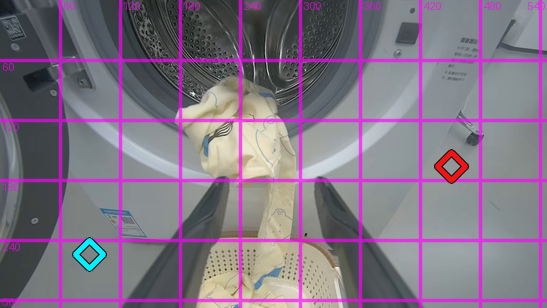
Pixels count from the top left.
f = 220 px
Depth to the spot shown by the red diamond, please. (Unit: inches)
Around 30.8 in.
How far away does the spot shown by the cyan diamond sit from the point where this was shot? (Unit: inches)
Looks like 19.4 in.
